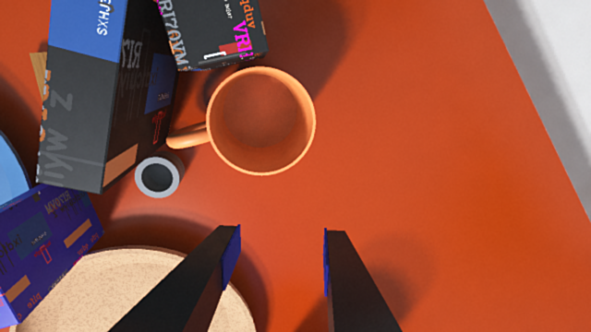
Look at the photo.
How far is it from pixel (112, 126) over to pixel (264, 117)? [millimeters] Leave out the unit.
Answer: 142
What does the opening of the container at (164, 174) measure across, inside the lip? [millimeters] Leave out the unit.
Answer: 24
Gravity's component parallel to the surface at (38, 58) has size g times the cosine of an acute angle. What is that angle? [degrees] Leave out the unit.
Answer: 90
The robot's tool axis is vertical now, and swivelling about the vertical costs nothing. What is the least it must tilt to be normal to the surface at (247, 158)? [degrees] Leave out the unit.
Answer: 88
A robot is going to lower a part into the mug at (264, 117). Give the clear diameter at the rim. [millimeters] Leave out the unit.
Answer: 67
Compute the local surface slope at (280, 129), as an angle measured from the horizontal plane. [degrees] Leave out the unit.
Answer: 0
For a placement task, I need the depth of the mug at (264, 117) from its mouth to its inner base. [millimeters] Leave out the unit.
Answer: 64
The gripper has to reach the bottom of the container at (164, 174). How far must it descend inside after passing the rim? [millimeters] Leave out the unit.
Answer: 20
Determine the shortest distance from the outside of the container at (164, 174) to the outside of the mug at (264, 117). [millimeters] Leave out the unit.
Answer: 20
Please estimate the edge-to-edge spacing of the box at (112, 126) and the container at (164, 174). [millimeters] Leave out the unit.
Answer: 9
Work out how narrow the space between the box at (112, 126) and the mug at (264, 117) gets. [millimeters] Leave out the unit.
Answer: 7
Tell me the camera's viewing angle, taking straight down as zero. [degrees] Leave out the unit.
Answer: 17
